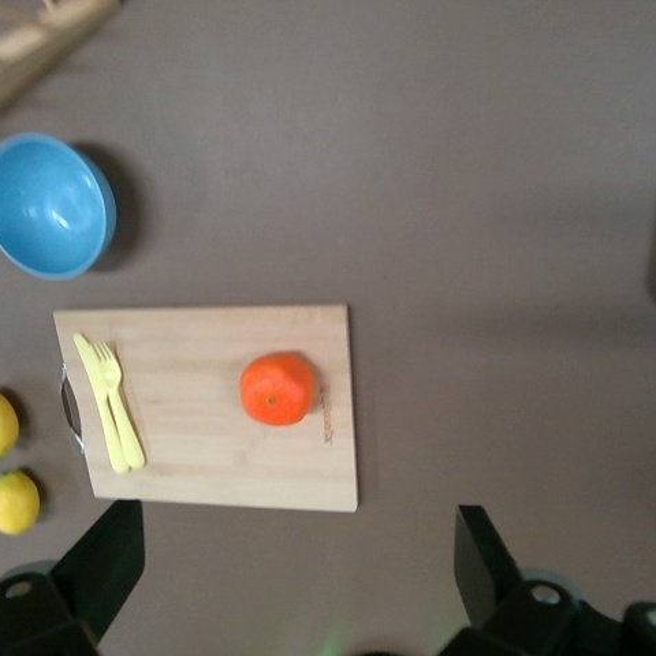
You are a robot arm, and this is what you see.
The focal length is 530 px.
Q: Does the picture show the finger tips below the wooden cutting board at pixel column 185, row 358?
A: yes
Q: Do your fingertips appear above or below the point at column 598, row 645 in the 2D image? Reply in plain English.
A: The fingertips appear above the point at column 598, row 645 in the 2D image.
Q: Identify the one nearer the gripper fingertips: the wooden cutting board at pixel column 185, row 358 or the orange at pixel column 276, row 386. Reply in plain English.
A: closer: the orange
